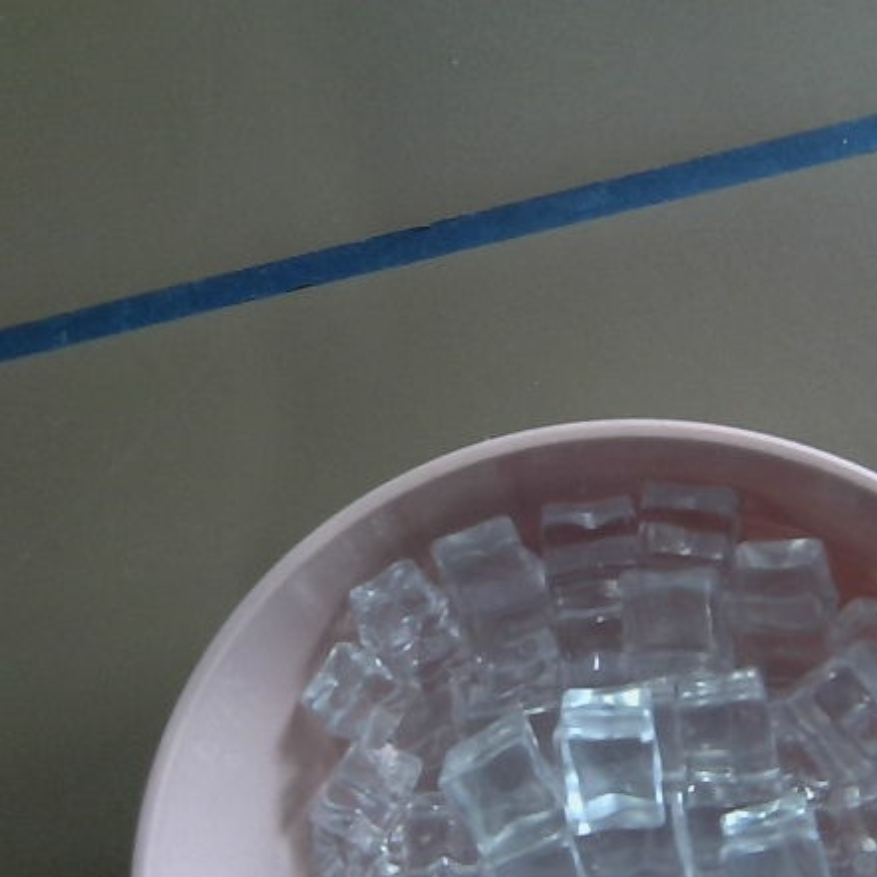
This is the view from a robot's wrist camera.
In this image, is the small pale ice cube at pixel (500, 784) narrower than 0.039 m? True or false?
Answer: true
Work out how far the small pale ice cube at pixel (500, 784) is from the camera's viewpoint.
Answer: 22 cm
